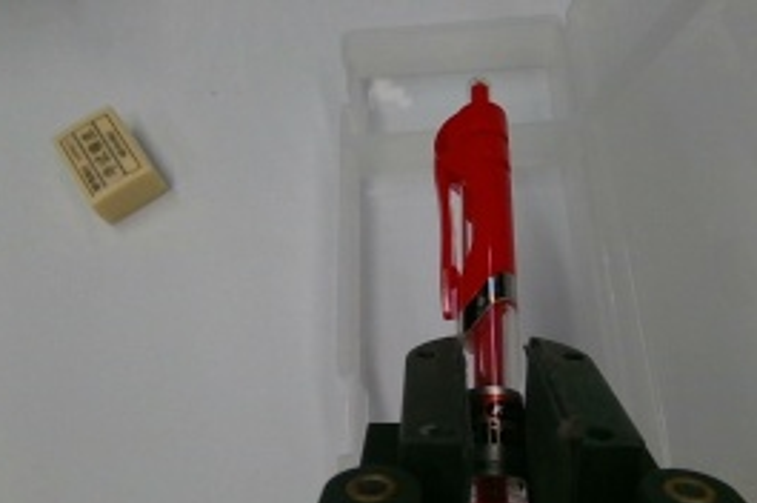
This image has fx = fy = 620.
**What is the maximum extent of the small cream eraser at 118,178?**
Roughly 0.034 m.

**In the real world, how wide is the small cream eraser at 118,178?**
Roughly 0.022 m.

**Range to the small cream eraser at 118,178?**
Roughly 0.196 m.

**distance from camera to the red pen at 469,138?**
Roughly 0.114 m.

